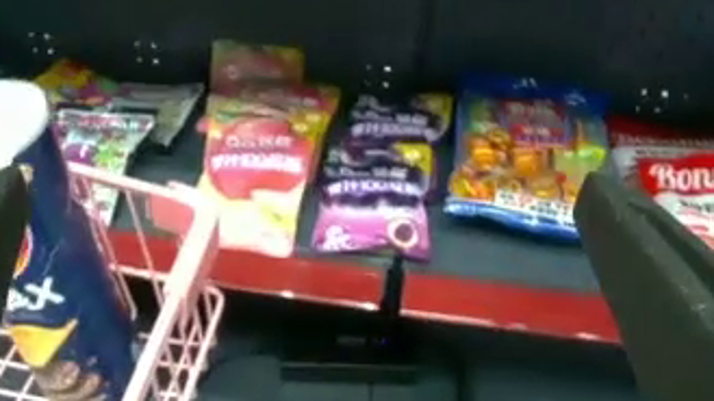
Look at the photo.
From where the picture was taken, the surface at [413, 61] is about 0.85 m away.
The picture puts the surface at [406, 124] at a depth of 0.79 m.
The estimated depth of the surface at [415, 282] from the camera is 0.66 m.
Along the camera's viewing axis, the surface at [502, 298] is 0.66 m out.
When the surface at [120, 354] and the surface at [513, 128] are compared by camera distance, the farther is the surface at [513, 128].
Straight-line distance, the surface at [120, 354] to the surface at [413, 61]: 0.57 m.
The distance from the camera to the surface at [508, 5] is 0.80 m.
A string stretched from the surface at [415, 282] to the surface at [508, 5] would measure 0.34 m.
